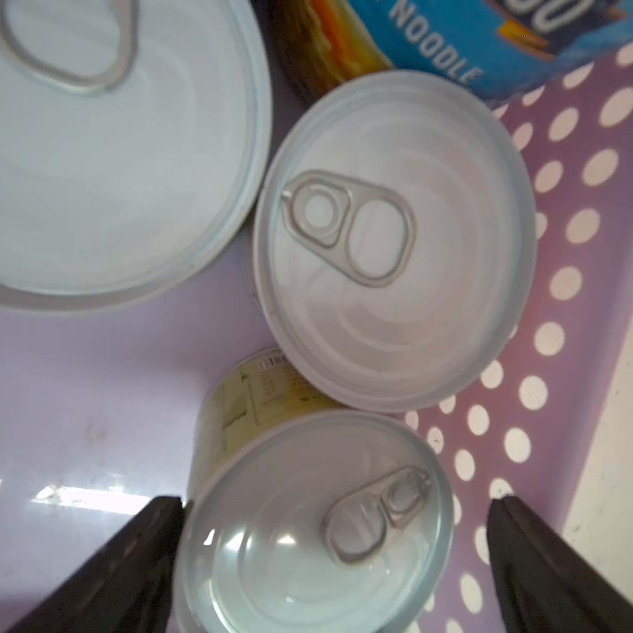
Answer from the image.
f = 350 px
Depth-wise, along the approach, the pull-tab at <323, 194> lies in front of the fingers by 2 centimeters.
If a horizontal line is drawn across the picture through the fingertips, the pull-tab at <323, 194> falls above it.
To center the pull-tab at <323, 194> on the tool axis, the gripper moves 1 centimeter to the left and 8 centimeters up.
